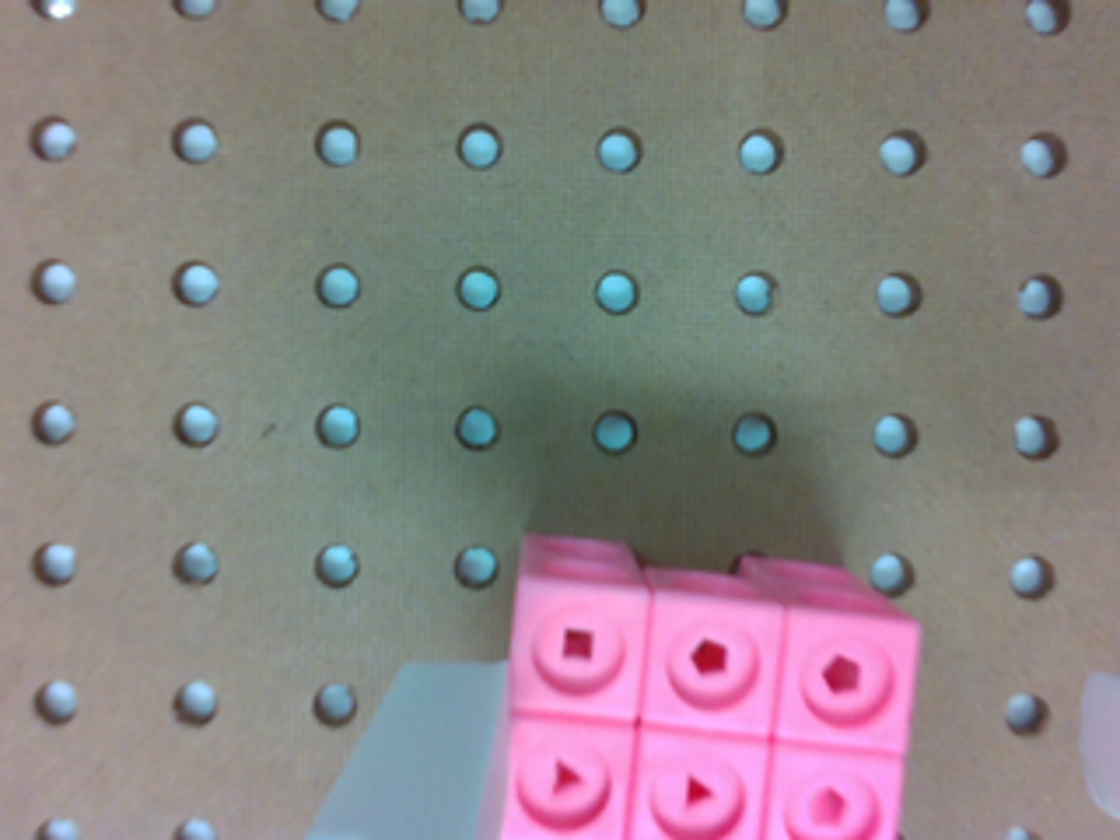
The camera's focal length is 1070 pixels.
With fingers that open to 3 cm, is the pink block @ (x=712, y=656) narrow enough for the gripper to close around it? Yes or no?
=> Yes.
To bring the brown pegboard @ (x=691, y=78) over to the pink block @ (x=712, y=656), does the robot need to move it down or up in the image?
=> down
